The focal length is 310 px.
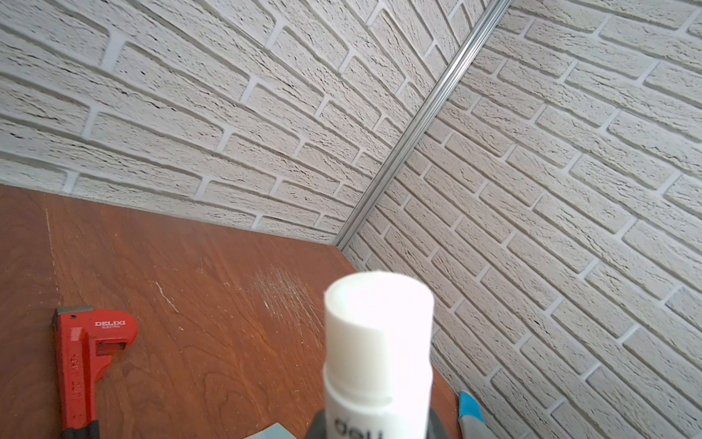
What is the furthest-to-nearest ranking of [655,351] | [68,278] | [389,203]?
[389,203], [655,351], [68,278]

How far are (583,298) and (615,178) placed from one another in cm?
22.2

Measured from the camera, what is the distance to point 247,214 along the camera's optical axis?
0.711 metres

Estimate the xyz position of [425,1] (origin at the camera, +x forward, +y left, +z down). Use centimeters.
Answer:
(66.7, -15.6, -41.5)

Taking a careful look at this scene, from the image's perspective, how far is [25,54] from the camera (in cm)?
40.6

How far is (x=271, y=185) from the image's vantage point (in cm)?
70.9

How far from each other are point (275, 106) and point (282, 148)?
8.4 centimetres

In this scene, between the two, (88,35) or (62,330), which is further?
(88,35)

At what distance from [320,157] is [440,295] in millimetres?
421

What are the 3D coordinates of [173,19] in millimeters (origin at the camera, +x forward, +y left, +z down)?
(465, 235, -248)

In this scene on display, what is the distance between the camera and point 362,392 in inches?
2.42

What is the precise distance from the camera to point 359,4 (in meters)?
0.595

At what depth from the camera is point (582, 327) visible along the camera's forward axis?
56.1 cm

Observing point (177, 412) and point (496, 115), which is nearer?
point (177, 412)

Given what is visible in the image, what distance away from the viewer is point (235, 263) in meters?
0.562

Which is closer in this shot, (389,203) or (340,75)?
(340,75)

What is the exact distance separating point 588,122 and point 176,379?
792 millimetres

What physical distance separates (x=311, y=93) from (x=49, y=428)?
566 mm

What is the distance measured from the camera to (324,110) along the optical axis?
680 mm

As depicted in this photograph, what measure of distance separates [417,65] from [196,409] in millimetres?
743

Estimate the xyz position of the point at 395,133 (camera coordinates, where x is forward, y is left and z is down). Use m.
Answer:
(0.845, -0.122, -0.210)

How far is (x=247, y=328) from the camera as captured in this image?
45.3cm

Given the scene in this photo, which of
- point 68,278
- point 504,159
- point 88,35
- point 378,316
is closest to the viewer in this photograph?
point 378,316
